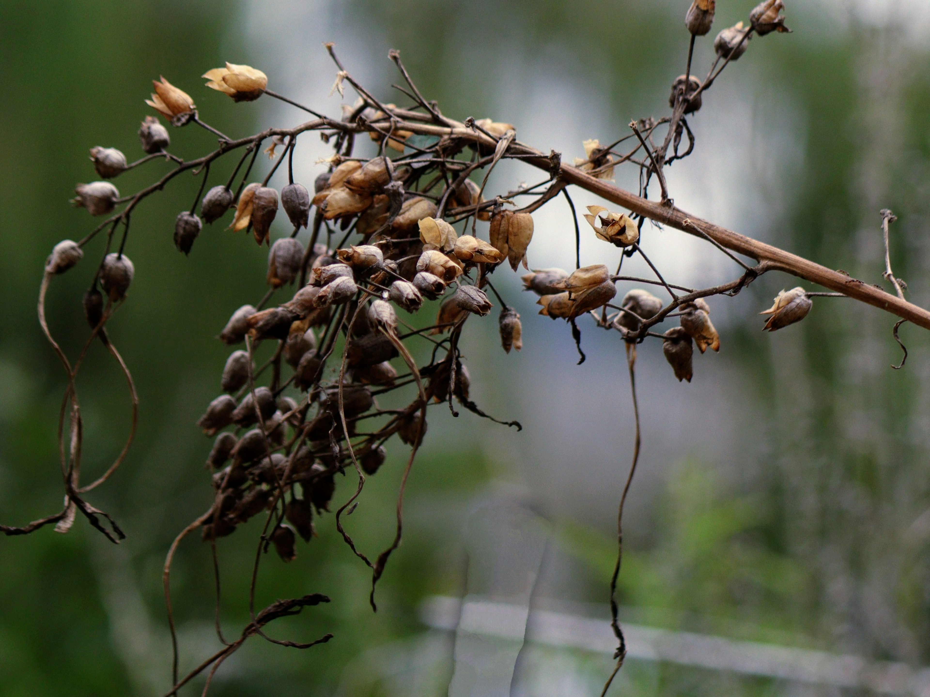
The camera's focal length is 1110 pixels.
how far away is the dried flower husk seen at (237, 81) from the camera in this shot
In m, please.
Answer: I'd say 0.186 m.
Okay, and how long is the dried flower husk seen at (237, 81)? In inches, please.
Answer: It's about 0.4 in long.
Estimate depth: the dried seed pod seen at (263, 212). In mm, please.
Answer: Somewhere near 191 mm.
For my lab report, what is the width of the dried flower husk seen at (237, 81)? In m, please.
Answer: Somewhere near 0.006 m.
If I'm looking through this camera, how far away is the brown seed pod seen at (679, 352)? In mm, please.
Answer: About 190 mm from the camera.
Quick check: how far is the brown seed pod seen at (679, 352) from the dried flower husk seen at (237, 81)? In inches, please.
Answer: About 3.4 in apart.
